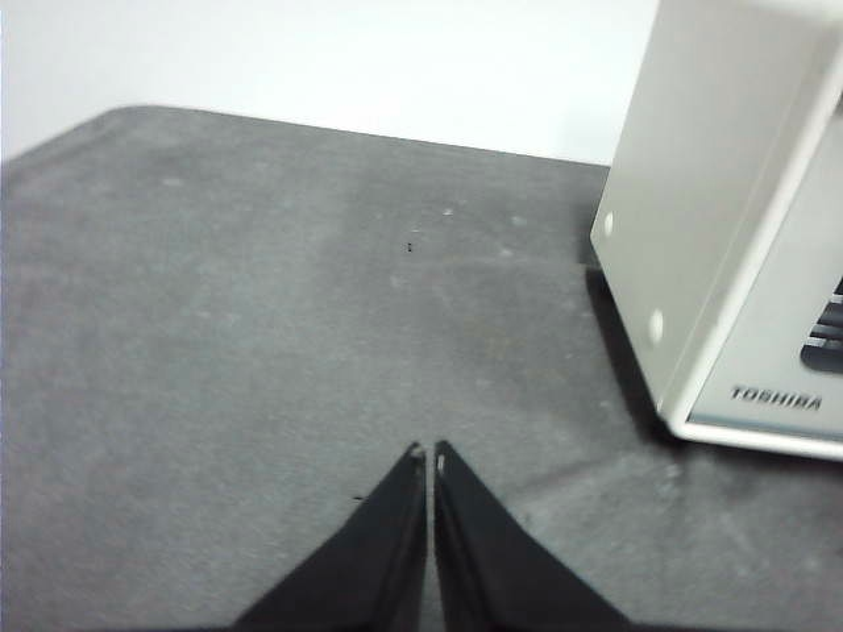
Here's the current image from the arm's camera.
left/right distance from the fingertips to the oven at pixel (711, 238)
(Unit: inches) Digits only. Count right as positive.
4.6
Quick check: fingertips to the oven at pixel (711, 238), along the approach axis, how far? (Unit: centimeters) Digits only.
14.6
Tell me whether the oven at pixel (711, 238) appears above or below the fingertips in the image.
above
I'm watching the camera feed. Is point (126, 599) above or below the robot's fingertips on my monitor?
below
